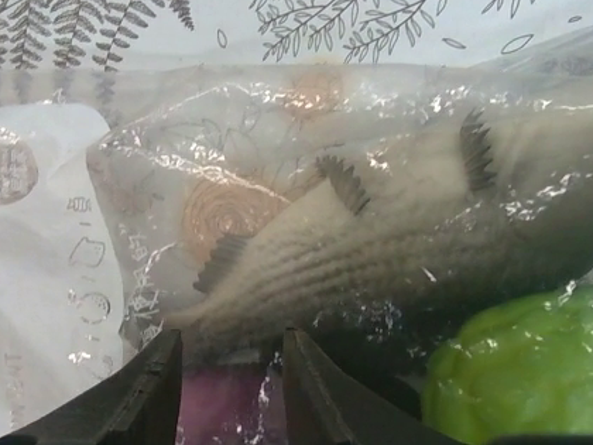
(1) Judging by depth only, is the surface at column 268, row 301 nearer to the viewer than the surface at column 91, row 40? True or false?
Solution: true
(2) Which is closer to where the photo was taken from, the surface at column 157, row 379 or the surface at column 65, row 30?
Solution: the surface at column 157, row 379
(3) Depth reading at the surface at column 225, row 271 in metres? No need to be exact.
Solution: about 0.17 m
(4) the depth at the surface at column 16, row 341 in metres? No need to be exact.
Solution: about 0.15 m
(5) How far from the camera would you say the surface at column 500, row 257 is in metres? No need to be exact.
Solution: about 0.15 m
